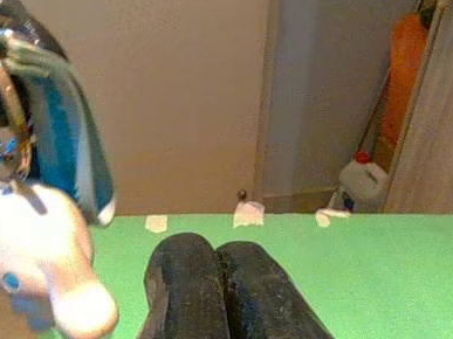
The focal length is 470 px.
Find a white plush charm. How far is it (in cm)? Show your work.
Location: (41, 262)
Endpoints: (8, 182), (67, 338)
Apparent size = √((67 − 8)² + (338 − 182)²) = 167 px
True size ≈ 4.2 cm
Depth = focal length × true size / apparent size = 470 × 4.2 / 167 = 11.8 cm
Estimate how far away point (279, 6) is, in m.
1.137
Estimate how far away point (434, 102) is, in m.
0.966
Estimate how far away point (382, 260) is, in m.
0.632
